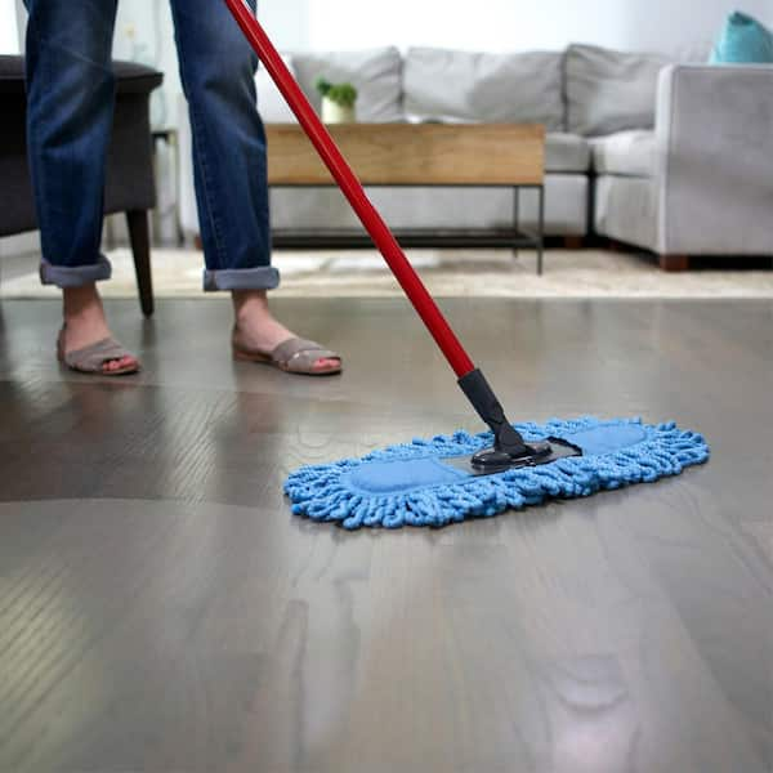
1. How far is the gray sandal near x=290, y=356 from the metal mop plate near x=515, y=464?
849 millimeters
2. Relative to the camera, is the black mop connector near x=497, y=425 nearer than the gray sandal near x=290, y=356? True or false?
true
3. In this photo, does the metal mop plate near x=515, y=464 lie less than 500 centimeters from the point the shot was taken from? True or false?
true
